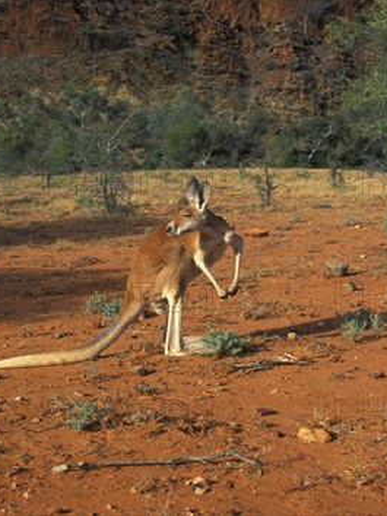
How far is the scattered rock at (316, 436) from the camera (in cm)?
501.6
